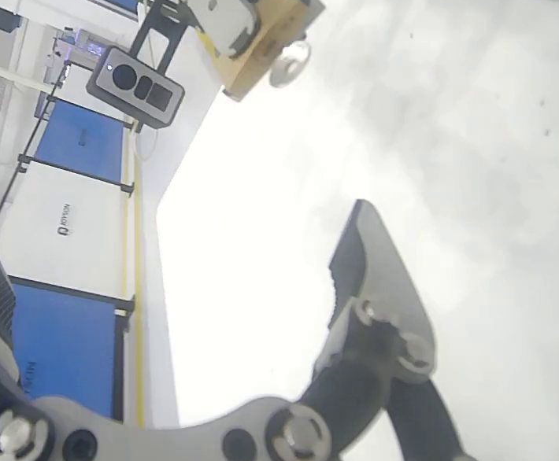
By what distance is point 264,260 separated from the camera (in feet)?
1.556

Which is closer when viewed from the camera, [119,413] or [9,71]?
[119,413]

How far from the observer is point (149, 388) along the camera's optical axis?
2.096 metres

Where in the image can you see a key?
(290, 61)

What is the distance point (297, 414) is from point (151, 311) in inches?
99.08

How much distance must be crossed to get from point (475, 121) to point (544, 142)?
0.051 metres

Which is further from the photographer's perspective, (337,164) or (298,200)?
(298,200)

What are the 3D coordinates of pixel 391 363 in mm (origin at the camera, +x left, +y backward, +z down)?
(-21, -83, 25)

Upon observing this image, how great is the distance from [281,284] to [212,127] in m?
0.389

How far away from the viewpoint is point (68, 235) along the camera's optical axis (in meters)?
2.783

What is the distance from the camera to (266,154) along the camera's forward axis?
1.731 ft

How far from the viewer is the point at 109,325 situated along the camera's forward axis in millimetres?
2472

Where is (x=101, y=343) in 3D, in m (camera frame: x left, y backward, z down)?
(1.132, -2.341, 0.755)

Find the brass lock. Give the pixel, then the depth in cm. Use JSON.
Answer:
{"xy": [264, 35], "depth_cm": 14.6}

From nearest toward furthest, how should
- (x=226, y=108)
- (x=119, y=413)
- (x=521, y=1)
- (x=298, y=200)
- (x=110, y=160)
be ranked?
1. (x=521, y=1)
2. (x=298, y=200)
3. (x=226, y=108)
4. (x=119, y=413)
5. (x=110, y=160)

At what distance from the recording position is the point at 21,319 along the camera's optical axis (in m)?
2.075

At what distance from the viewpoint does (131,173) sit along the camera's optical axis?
3.858m

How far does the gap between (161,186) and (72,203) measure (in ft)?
2.912

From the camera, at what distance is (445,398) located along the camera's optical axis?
0.279 meters
